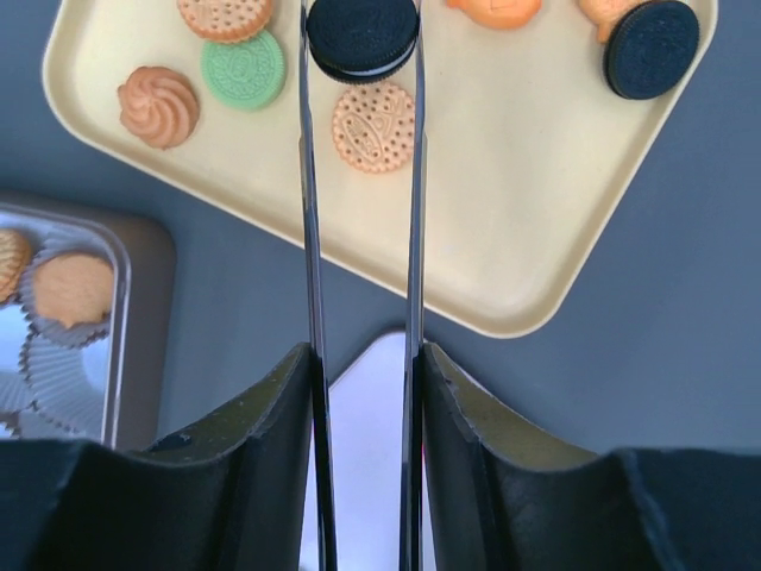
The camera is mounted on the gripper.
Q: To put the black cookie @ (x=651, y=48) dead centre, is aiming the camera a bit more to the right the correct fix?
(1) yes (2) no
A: 1
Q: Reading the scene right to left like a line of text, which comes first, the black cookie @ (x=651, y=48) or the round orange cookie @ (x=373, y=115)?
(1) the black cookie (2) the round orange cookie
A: 1
